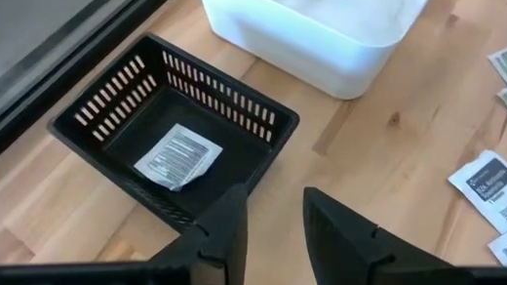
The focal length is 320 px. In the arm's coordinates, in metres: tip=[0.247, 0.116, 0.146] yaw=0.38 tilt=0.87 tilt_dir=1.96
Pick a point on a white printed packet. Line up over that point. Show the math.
White printed packet: pixel (501, 193)
Spot straight below the gripper: (267, 267)
Offset right in the image ≈ 0.186 m
Offset up in the image ≈ 0.052 m
Image right, in the arm's axes = (cos(yaw), sin(yaw)) = (cos(0.38), sin(0.38)) = (0.929, 0.371)
Image up, in the arm's axes = (-sin(yaw), cos(yaw)) = (-0.371, 0.929)
Move = offset right * image right + offset up * image up = 0.186 * (0.929, 0.371) + 0.052 * (-0.371, 0.929) = (0.154, 0.117) m
Target = tip + move = (0.247, 0.116) + (0.154, 0.117) = (0.401, 0.233) m
Length of the move = sqrt(0.154^2 + 0.117^2) = 0.193 m
Lined up before the move (within 0.02 m)? 0.193 >= 0.02, so no
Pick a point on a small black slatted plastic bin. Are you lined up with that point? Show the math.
Small black slatted plastic bin: pixel (161, 89)
Spot straight below the gripper: (267, 267)
Offset right in the image ≈ -0.097 m
Offset up in the image ≈ 0.157 m
Image right, in the arm's axes = (cos(yaw), sin(yaw)) = (cos(0.38), sin(0.38)) = (0.929, 0.371)
Image up, in the arm's axes = (-sin(yaw), cos(yaw)) = (-0.371, 0.929)
Move = offset right * image right + offset up * image up = -0.097 * (0.929, 0.371) + 0.157 * (-0.371, 0.929) = (-0.148, 0.110) m
Target = tip + move = (0.247, 0.116) + (-0.148, 0.110) = (0.099, 0.226) m
Length of the move = sqrt((-0.148)^2 + 0.110^2) = 0.184 m
Lined up (within 0.02 m)? 0.184 >= 0.02, so no
